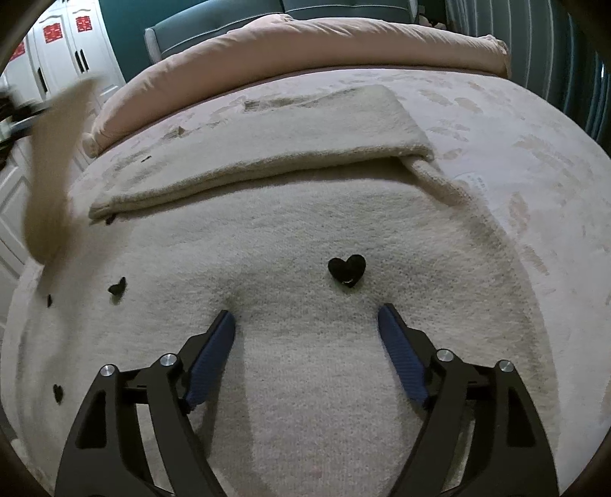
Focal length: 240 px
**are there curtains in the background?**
Yes, there's a dark curtain hanging at the upper right.

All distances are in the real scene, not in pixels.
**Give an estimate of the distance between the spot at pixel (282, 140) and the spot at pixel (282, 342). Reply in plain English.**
The actual distance between the spot at pixel (282, 140) and the spot at pixel (282, 342) is close to 17.4cm.

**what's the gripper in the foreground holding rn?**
Nothing visible between the jaws.

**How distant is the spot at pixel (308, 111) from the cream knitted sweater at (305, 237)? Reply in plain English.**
Measured in 3D, the distance from the cream knitted sweater at (305, 237) to the spot at pixel (308, 111) is 19.6cm.

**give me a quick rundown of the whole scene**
A cream fuzzy garment with dark heart-shaped pieces on it is spread on a bed, with part of it folded over. A long pink bolster runs along the far side in front of a padded headboard, with white cabinet doors at the left. Two dark gripper fingers with blue inner pads reach in from the bottom, and another blurry gripper-like part shows at the left edge.

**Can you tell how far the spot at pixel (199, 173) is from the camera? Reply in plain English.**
In this image, the depth of the spot at pixel (199, 173) is roughly 18.0cm.

